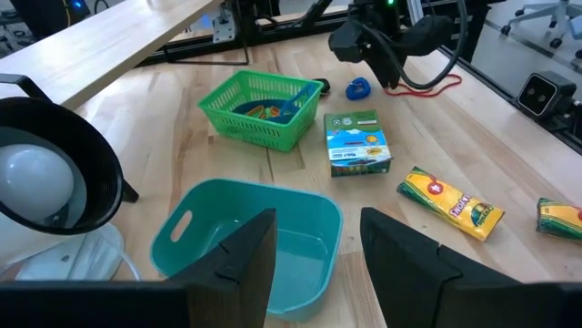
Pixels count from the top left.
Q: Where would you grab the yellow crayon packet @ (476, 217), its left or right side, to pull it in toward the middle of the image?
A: left
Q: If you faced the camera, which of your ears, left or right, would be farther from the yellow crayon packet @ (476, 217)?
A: right
